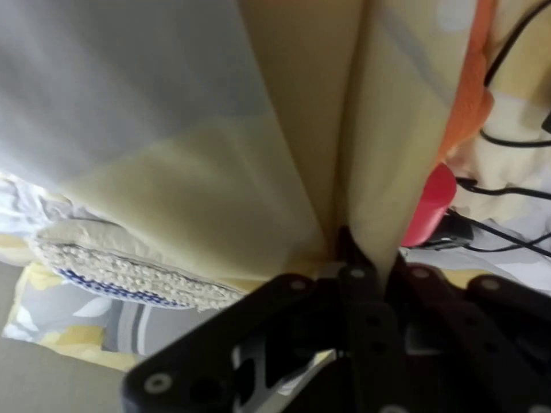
Give the 3D distance separating the point at <334, 252> and the point at <371, 239>. In meters, please. Round it. Leave out the unit.

0.02

What's the camera depth reading for the point at <371, 239> (meters)? Round it. Leave out the unit.

0.14

As seen in the photo, which lies farther from the camera: the point at <456, 209> or the point at <546, 57>?

point at <456, 209>

distance from the point at <546, 57> to the point at <456, 209> (meters)? Round it. Leave out the unit.

0.23

